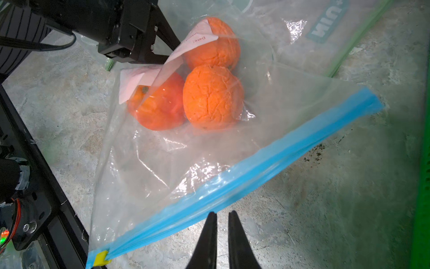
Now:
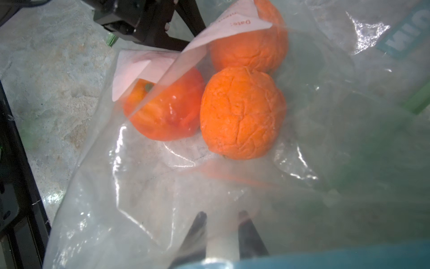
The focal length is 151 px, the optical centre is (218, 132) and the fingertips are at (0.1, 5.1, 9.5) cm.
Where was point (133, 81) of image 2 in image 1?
[135, 88]
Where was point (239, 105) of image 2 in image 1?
[205, 88]
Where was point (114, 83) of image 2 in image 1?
[120, 92]
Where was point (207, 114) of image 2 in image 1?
[186, 99]
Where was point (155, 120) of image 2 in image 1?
[153, 110]
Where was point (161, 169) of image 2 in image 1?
[162, 154]
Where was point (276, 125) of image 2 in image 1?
[232, 98]
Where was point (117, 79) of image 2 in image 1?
[122, 90]
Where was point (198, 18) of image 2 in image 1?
[174, 38]
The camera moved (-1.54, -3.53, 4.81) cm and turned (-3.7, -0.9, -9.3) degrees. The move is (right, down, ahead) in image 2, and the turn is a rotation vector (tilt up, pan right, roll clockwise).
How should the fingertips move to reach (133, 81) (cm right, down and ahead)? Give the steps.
Same point in image 1: (135, 88)
Lens distortion: small, but non-square pixels can throw off triangulation
Estimated depth ≈ 12.1 cm
Right of the camera ≈ -6.9 cm
Down from the camera ≈ -3.8 cm
From the fingertips = (right, down, depth) - fingertips = (-6.9, -3.8, 12.1) - (0.1, 5.1, 9.5) = (-7.0, -8.9, 2.6) cm
If I closed now, would that point be between the fingertips? no
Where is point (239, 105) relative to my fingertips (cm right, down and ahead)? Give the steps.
Same point in image 1: (205, 88)
Lens distortion: small, but non-square pixels can throw off triangulation
Estimated depth ≈ 10.2 cm
Right of the camera = (x - centre x) × depth / focal length = (239 - 218) × 10.2 / 151 = 1.4 cm
Down from the camera = (y - centre y) × depth / focal length = (105 - 132) × 10.2 / 151 = -1.8 cm
From the fingertips = (right, down, depth) - fingertips = (1.4, -1.8, 10.2) - (0.1, 5.1, 9.5) = (1.3, -6.9, 0.7) cm
If I closed now, would that point be between the fingertips? no
